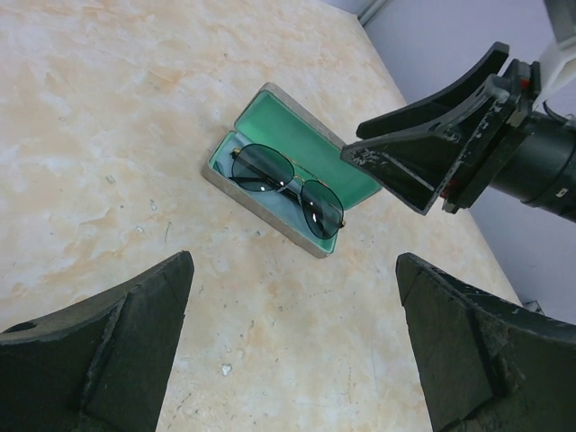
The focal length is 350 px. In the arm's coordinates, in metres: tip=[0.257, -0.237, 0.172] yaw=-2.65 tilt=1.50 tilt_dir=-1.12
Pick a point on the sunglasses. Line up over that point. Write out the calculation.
Sunglasses: pixel (288, 184)
Spot straight below the gripper: (173, 345)
Error right in the picture ≈ 0.081 m
Error up in the picture ≈ 0.177 m
Picture right, in the arm's axes = (cos(yaw), sin(yaw)) = (cos(-2.65), sin(-2.65)) = (-0.882, -0.472)
Picture up, in the arm's axes = (-sin(yaw), cos(yaw)) = (0.472, -0.882)
Move = error right × picture right + error up × picture up = 0.081 × (-0.882, -0.472) + 0.177 × (0.472, -0.882) = (0.012, -0.194) m
New position = tip + move = (0.257, -0.237) + (0.012, -0.194) = (0.269, -0.431) m
Distance to move = √(0.012² + (-0.194)²) = 0.194 m
Lined up before the move (within 0.02 m)? 0.194 ≥ 0.02, so no
